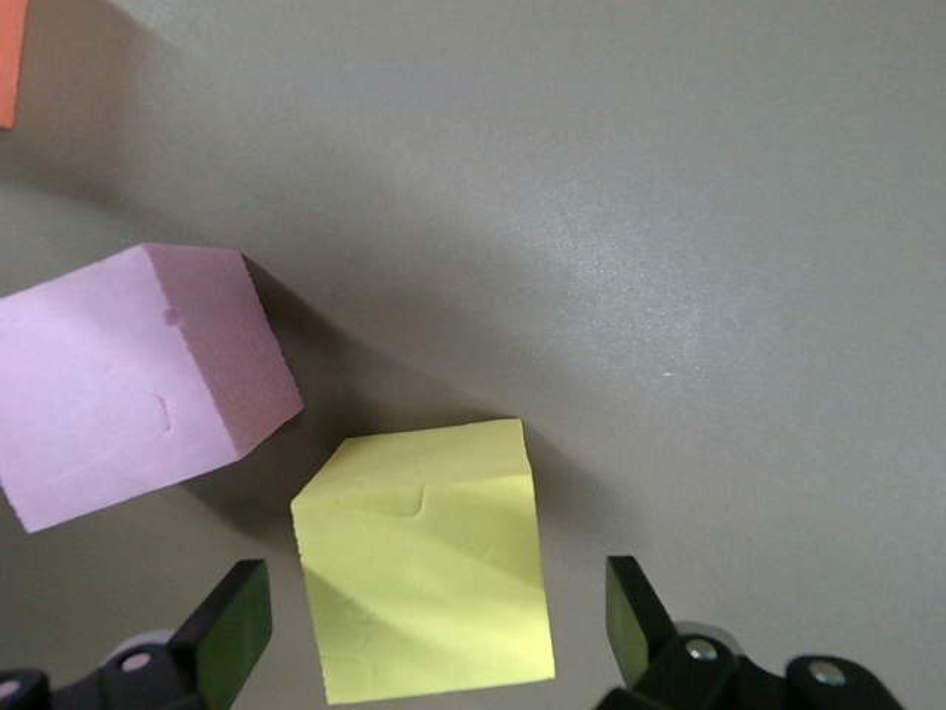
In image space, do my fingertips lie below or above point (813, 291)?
below
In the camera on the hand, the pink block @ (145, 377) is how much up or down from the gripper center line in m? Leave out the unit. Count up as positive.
+0.056
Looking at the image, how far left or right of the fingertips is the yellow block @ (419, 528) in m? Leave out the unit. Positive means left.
+0.004
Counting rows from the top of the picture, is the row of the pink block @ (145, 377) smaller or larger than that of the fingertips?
smaller
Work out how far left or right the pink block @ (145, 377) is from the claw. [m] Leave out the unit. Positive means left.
+0.073
